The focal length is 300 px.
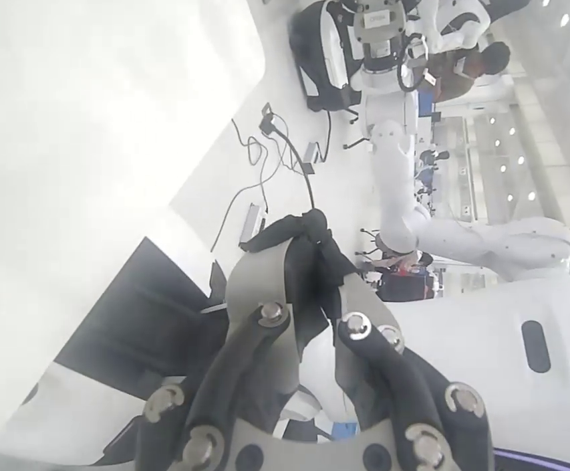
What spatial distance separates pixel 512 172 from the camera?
501.9cm

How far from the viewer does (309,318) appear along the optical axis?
0.371ft

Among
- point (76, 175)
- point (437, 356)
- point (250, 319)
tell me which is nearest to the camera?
point (250, 319)

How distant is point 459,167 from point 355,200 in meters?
2.917

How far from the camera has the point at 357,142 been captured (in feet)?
12.594

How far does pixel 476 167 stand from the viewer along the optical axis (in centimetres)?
544.8

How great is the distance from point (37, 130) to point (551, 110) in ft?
23.363

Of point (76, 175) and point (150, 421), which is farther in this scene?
point (76, 175)

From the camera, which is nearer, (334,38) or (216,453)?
(216,453)

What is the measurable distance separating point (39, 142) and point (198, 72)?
10.24 inches

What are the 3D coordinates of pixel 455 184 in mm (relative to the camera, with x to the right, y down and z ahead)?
(3384, -990, 5525)

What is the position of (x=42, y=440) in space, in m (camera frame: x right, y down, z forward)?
(-0.435, 0.377, 0.588)

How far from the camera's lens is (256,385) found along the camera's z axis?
3.08 inches

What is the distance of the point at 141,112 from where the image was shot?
1.325ft

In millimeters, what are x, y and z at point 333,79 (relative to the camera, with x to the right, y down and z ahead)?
(389, -1180, 2308)

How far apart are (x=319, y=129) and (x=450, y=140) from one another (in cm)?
427.3

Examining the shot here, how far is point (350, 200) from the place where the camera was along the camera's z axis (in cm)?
395.8

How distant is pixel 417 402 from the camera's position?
0.212ft

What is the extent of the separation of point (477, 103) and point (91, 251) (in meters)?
7.078

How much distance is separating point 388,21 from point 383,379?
493 millimetres

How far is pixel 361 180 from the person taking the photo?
14.781 ft

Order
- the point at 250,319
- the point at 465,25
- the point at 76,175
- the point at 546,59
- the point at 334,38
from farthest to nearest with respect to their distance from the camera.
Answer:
the point at 546,59
the point at 334,38
the point at 465,25
the point at 76,175
the point at 250,319
